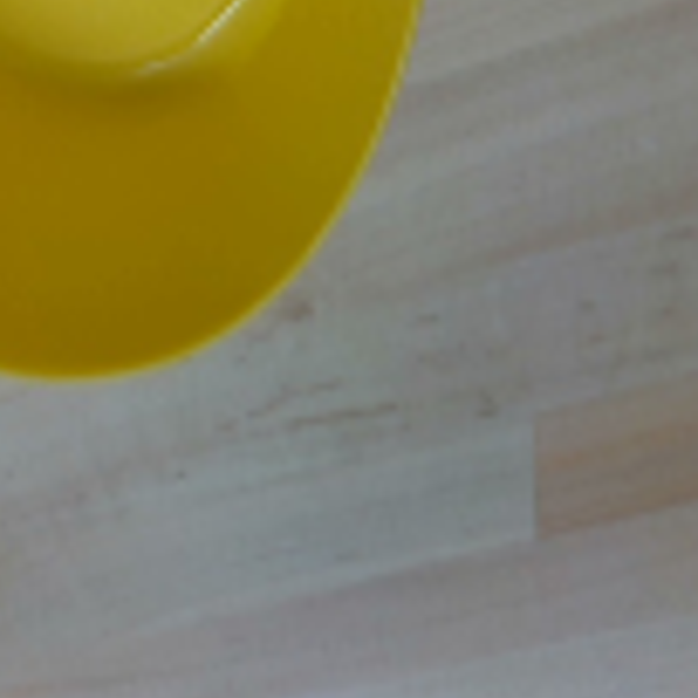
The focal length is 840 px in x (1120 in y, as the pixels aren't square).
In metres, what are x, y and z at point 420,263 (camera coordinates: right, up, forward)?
(0.017, 0.015, 0.202)

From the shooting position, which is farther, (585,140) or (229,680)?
(229,680)

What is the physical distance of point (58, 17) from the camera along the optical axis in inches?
6.99

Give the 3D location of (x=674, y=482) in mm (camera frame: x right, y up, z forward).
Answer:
(90, -28, 236)

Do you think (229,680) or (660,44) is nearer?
(660,44)

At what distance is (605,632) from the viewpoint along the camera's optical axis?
0.262m

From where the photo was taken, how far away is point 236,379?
0.703ft

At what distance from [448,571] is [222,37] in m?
0.132

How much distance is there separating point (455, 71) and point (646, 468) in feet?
0.339

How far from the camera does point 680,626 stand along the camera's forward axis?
262 millimetres

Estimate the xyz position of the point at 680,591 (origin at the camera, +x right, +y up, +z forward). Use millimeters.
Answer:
(99, -55, 255)

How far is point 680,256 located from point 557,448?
0.049 m

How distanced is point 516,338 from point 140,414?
0.097 metres

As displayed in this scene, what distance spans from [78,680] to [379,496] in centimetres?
10.6

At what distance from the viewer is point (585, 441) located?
0.228 meters

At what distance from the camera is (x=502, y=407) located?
0.728 ft

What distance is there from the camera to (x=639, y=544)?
0.807ft

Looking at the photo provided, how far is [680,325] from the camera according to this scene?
0.699 ft

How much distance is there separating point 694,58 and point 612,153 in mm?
22

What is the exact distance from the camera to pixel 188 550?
0.783 ft
